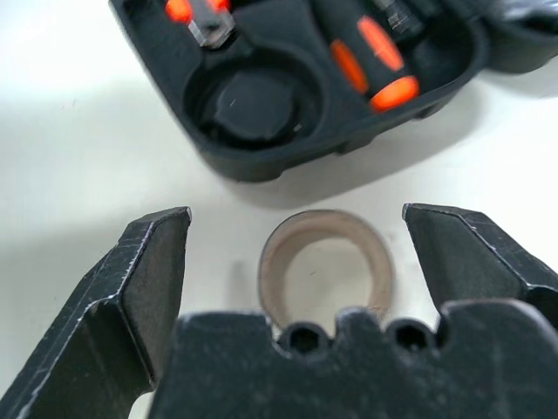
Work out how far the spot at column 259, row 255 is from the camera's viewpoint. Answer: About 138 millimeters.
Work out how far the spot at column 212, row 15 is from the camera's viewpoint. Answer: About 166 millimeters.
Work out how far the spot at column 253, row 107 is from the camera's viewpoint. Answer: About 147 millimeters.
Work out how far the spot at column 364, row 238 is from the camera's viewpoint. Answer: About 139 millimeters.
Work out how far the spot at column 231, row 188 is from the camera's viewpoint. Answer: About 148 millimeters.
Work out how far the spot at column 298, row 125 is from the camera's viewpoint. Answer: About 146 millimeters.
